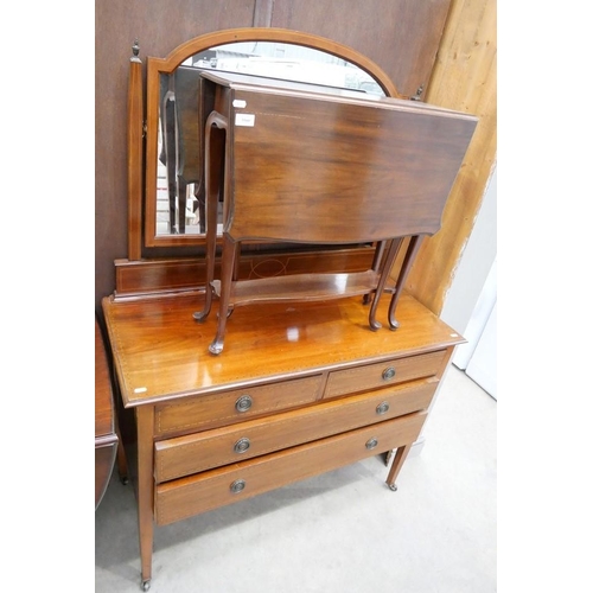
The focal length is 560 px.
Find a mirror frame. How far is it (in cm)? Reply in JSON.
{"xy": [184, 56], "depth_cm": 154.7}
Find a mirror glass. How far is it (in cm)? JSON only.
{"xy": [189, 115], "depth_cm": 163.1}
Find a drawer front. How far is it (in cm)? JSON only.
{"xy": [287, 429], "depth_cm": 172.8}
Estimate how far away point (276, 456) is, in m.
1.768
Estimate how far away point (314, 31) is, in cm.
168.0
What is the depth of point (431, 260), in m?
2.136
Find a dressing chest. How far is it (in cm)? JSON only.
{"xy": [267, 396], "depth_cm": 163.7}
